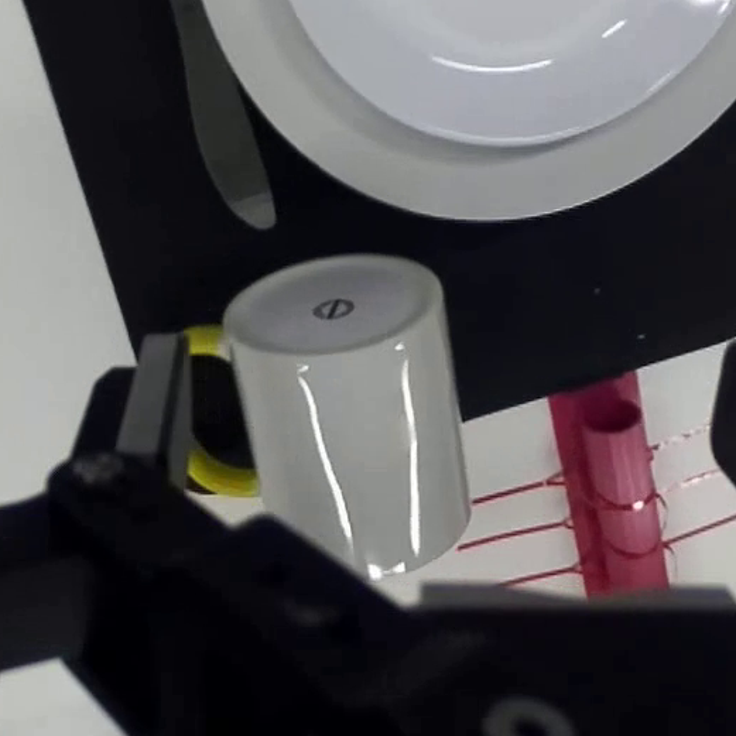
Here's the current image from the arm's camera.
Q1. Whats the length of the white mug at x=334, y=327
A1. 4.8 in

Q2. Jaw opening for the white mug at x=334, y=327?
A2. 3.0 in

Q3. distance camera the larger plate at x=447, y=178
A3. 14.4 in

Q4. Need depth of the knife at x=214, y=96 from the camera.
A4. 14.3 in

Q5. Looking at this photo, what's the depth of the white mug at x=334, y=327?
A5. 13.4 in

